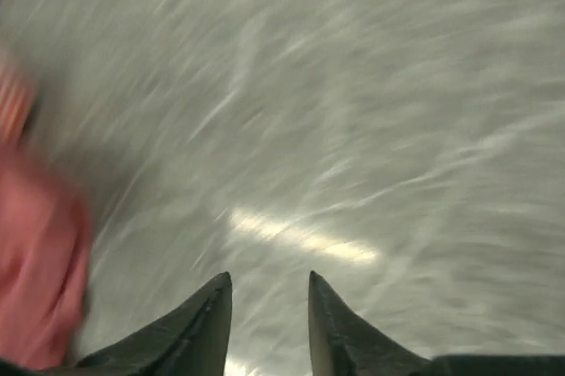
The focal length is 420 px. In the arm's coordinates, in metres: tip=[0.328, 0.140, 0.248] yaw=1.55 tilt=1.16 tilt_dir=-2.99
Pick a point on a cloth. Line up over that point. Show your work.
Cloth: at (11, 228)
Where the gripper would land: (381, 317)
Error right in the image ≈ -0.399 m
Error up in the image ≈ 0.101 m
Image right, in the arm's axes = (cos(yaw), sin(yaw)) = (cos(1.55), sin(1.55)) = (0.021, 1.000)
Image up, in the arm's axes = (-sin(yaw), cos(yaw)) = (-1.000, 0.021)
Move = error right × image right + error up × image up = -0.399 × (0.021, 1.000) + 0.101 × (-1.000, 0.021) = (-0.109, -0.397) m
Goal = tip + move = (0.328, 0.140) + (-0.109, -0.397) = (0.219, -0.257) m
Distance to move = √((-0.109)² + (-0.397)²) = 0.412 m
Lined up before moving (within 0.02 m)? 0.412 ≥ 0.02, so no
